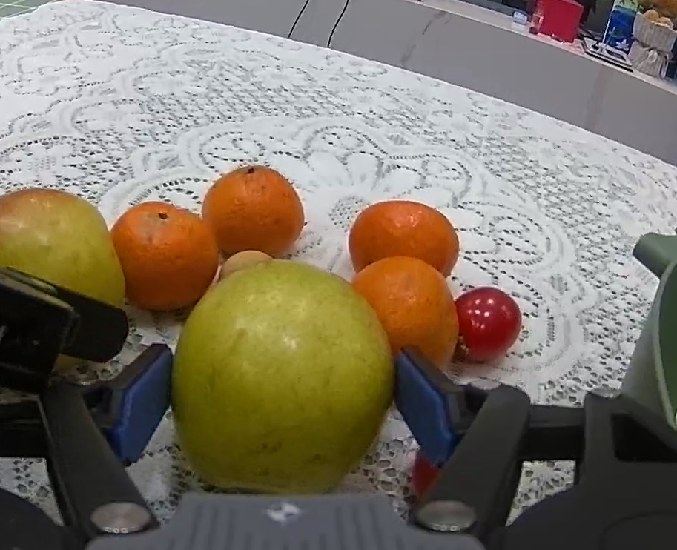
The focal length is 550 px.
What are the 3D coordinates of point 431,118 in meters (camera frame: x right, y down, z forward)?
(0.076, -0.124, 0.429)

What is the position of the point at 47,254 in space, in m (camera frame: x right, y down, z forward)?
(-0.088, -0.005, 0.153)

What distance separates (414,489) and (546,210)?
0.234 metres

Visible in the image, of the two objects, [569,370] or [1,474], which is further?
[569,370]

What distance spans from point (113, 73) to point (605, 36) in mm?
1588

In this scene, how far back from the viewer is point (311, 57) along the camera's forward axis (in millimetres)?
504

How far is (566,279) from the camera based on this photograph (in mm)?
289

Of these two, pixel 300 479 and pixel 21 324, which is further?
pixel 300 479

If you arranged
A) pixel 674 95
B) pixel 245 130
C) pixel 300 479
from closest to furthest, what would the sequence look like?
pixel 300 479, pixel 245 130, pixel 674 95

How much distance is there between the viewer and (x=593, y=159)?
0.437m

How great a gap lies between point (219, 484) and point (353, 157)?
0.255 meters

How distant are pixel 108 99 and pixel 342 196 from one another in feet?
0.628

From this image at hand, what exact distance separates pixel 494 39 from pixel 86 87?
1.291 m

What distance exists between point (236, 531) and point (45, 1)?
71.9 centimetres

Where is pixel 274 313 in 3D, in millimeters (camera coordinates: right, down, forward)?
(-15, 9, 127)

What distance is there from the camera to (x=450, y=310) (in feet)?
0.642

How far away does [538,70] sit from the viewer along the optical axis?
4.571 feet

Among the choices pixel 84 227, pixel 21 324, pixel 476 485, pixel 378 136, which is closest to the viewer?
pixel 476 485

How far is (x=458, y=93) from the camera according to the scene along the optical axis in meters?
0.494

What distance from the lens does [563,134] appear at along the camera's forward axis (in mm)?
468

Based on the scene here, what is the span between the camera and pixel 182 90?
1.273 feet

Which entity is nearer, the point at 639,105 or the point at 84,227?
the point at 84,227

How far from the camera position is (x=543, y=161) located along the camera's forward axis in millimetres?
409
